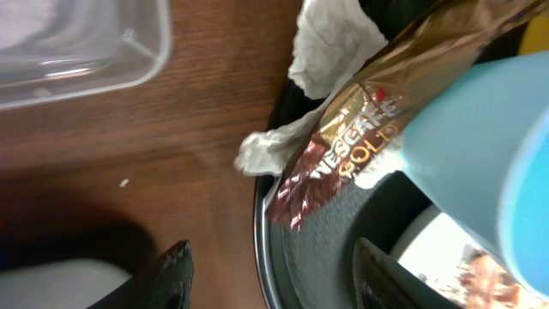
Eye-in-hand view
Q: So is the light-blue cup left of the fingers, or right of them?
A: right
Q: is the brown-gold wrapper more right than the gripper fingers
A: Yes
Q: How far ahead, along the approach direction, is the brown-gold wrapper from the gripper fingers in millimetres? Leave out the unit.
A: 33
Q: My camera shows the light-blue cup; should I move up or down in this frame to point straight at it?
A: up
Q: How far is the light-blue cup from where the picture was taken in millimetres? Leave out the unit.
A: 83
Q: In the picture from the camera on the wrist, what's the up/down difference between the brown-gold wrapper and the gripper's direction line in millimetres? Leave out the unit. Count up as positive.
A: +57
